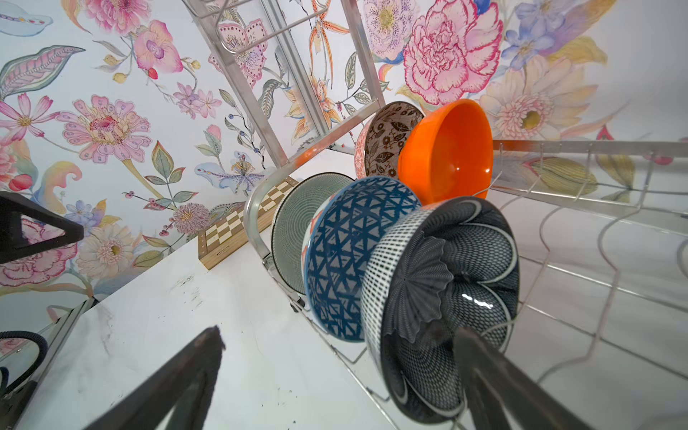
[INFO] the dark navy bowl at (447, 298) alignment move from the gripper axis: 8.0 cm right / 4.7 cm down
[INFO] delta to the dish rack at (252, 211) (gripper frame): 8.8 cm left / 2.7 cm down / 15.5 cm forward
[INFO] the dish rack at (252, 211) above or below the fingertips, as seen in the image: above
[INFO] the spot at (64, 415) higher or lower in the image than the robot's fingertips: lower
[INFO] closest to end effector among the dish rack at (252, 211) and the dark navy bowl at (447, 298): the dark navy bowl
